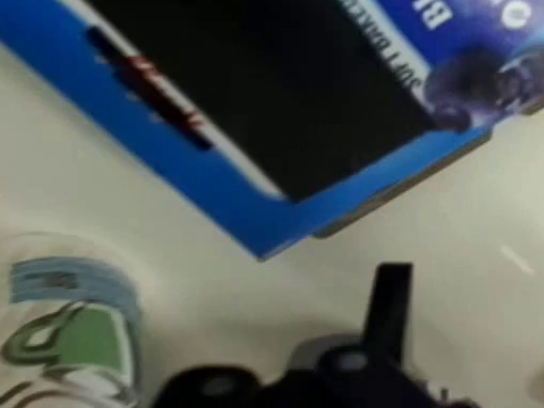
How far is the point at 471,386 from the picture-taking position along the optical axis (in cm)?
33.1

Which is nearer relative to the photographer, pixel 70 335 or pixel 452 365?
pixel 70 335

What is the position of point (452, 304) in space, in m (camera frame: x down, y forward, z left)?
(0.039, 0.298, -0.070)

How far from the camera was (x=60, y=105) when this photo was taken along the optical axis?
0.813 ft

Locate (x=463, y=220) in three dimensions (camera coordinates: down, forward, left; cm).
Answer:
(0.6, 26.9, -6.7)

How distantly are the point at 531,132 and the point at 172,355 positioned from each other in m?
0.165

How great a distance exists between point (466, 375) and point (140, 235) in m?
0.147

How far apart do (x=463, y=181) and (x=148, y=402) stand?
0.158 metres

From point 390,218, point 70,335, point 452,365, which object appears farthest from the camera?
point 452,365

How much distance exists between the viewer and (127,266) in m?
0.289

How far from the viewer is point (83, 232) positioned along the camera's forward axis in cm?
28.0

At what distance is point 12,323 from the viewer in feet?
0.797

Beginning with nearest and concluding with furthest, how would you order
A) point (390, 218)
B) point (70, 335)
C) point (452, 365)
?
point (70, 335)
point (390, 218)
point (452, 365)

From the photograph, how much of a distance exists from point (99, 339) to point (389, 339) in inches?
5.59

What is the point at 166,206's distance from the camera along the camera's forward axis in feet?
0.891

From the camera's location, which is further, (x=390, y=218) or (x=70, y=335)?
(x=390, y=218)

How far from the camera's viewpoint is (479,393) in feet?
1.096

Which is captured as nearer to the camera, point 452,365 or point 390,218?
point 390,218

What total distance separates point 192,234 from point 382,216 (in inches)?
2.54

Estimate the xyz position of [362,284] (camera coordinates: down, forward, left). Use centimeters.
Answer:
(3.0, 29.1, -3.4)

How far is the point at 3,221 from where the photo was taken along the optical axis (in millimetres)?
279

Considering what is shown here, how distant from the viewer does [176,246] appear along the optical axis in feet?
0.928

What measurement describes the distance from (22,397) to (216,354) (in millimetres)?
106
